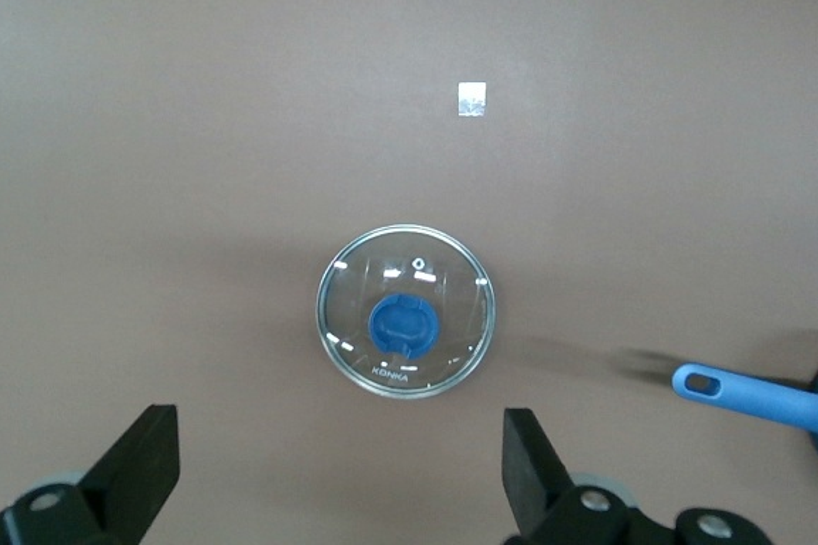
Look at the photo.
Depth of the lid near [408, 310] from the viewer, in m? 0.504
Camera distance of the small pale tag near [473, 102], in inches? 20.0
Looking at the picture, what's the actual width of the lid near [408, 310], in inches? 6.7
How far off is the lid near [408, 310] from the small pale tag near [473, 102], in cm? 20.0
